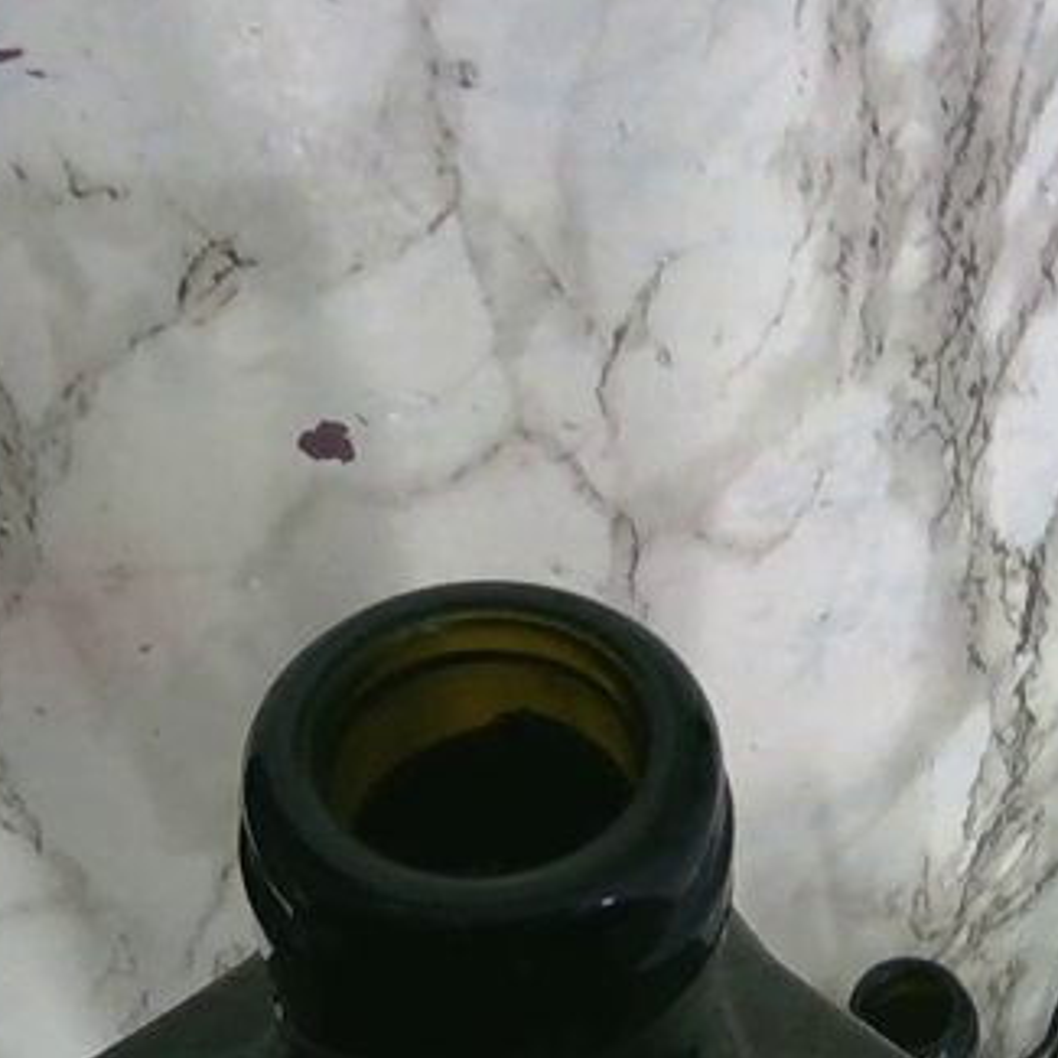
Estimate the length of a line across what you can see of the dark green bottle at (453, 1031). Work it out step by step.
Real size ≈ 2.9 cm
Opposite edges: (288, 1031), (695, 1031)
Apparent size = 695 - 288 = 407 px
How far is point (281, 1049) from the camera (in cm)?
8.9
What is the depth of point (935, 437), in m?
0.259
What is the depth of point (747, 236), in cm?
21.5
